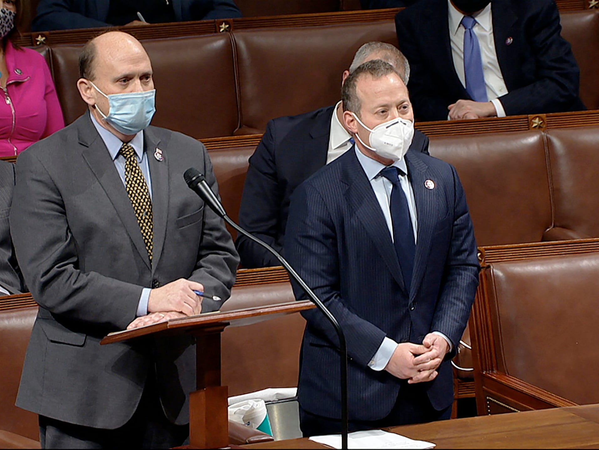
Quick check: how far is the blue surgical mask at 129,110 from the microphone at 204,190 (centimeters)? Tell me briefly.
The blue surgical mask at 129,110 and the microphone at 204,190 are 38.6 centimeters apart.
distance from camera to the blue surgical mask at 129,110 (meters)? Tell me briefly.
The blue surgical mask at 129,110 is at a depth of 3.209 meters.
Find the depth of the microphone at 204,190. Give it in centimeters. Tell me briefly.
The camera sees the microphone at 204,190 at a depth of 291.9 centimeters.
